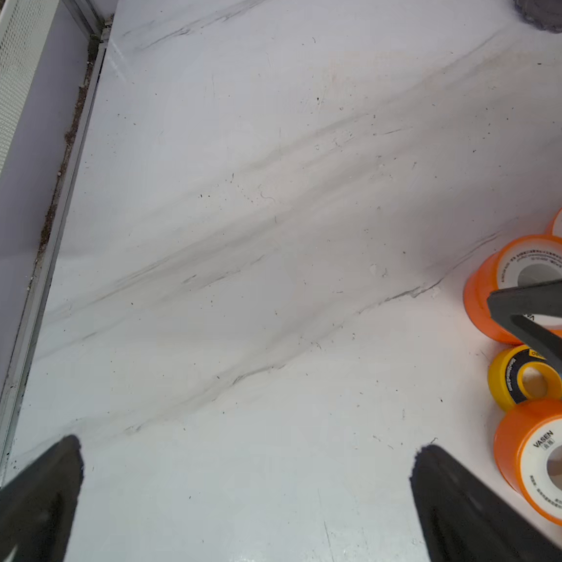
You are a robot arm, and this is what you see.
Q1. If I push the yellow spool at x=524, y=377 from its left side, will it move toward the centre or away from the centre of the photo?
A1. away from the centre

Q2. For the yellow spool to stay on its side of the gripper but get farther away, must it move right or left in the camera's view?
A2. right

